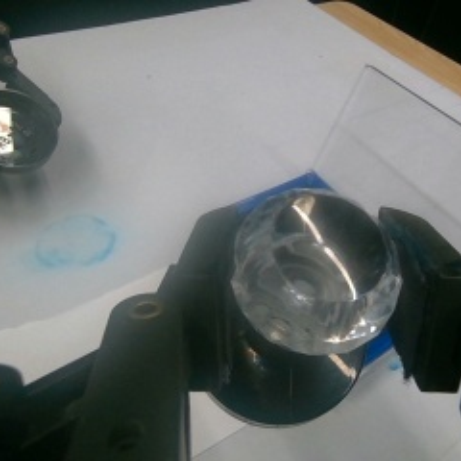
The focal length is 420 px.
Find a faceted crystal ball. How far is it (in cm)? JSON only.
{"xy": [315, 275], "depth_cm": 8.4}
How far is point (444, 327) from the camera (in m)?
0.078
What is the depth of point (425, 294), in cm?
7.8
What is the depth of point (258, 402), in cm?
9.8
